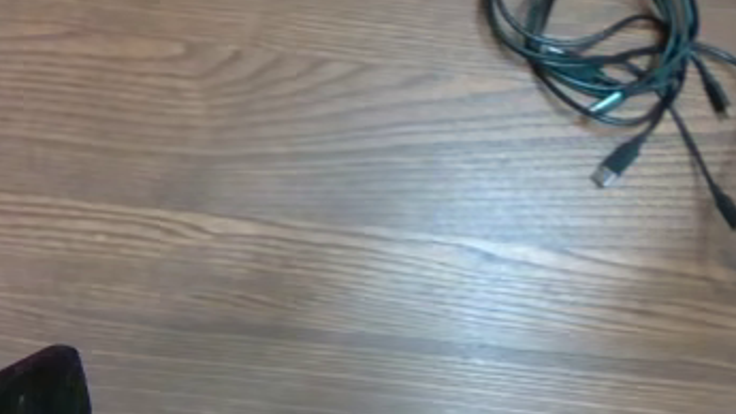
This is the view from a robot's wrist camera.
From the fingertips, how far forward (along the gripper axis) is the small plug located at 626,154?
About 392 millimeters, forward only.
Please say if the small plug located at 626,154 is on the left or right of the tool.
From what I can see, right.
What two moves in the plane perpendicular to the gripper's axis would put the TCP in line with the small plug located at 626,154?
Move the gripper 142 millimeters to the right and 162 millimeters down.
